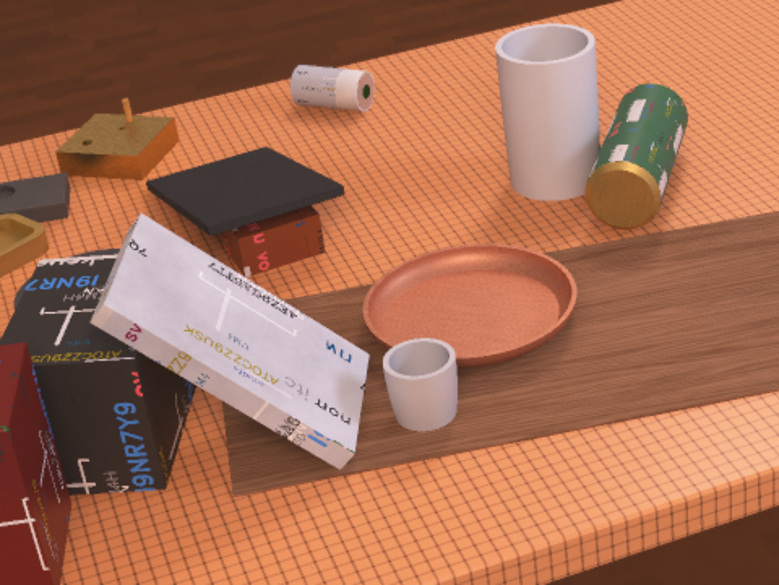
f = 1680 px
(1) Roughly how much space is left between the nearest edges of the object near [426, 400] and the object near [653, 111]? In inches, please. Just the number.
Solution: 8.2
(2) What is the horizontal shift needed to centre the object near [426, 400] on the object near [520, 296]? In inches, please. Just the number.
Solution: 4.0
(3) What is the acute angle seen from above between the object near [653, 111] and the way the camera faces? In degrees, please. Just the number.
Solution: 21
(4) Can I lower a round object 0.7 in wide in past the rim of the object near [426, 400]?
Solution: Yes
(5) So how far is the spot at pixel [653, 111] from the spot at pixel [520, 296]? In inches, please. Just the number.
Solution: 7.7
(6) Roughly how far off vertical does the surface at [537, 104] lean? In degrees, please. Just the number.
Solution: 1
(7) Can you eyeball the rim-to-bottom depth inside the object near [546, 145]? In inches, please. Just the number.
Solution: 4.1
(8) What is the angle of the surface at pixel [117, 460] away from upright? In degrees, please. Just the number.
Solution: 0
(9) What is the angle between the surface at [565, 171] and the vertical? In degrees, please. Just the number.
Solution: 1
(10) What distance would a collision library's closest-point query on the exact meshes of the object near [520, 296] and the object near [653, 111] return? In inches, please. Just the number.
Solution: 2.5
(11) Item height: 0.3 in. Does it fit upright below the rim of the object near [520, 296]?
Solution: Yes
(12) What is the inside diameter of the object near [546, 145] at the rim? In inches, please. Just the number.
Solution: 2.4
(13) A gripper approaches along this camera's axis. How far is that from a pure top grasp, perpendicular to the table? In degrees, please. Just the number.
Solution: 59
